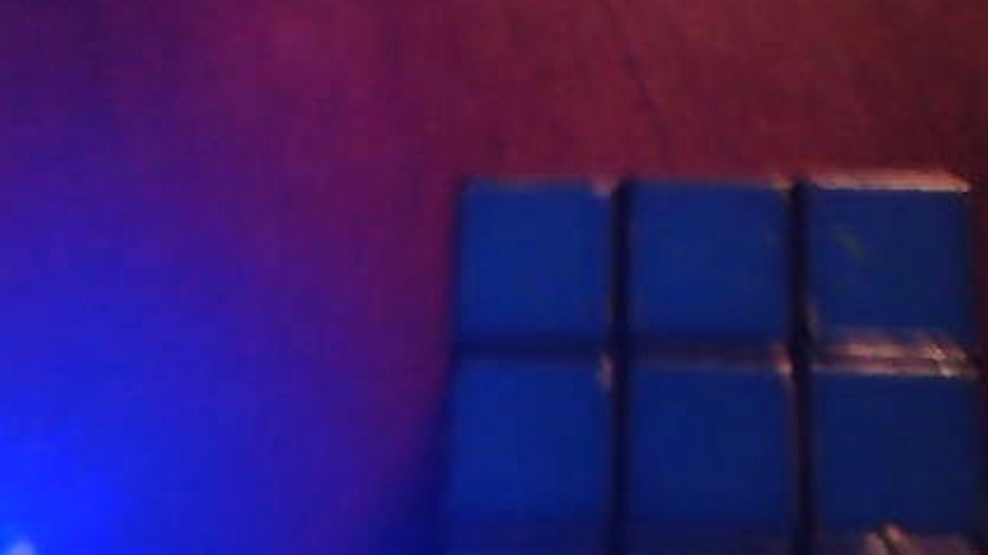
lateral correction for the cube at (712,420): Right
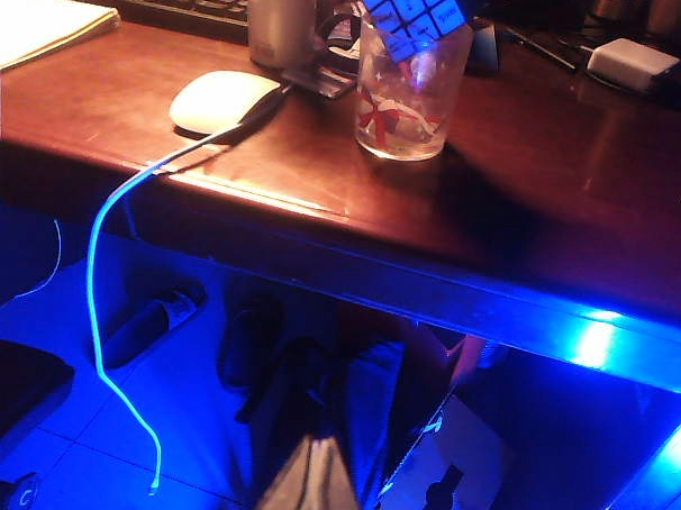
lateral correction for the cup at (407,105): Right
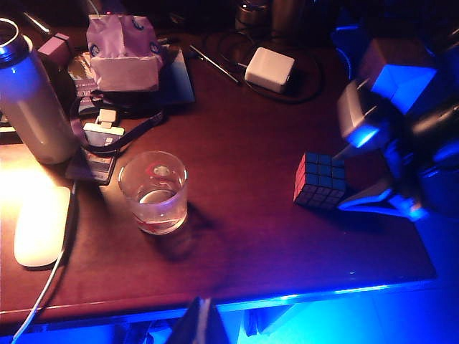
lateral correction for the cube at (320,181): Right
